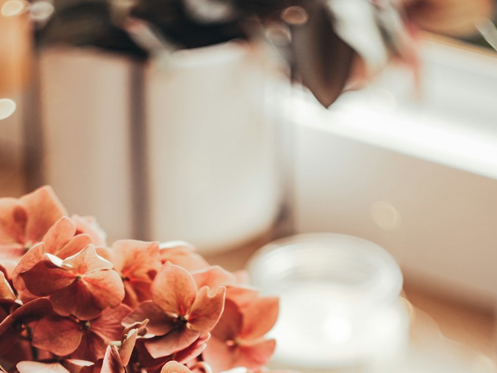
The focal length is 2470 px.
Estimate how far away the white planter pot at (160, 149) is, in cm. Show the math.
Endpoints: (40, 148), (281, 148)
Physical size ≈ 12.4 cm
Apparent size = 281 − 40 = 241 px
Distance from the camera = focal length × physical size / apparent size = 2470 × 12.4 / 241 = 127.1 cm
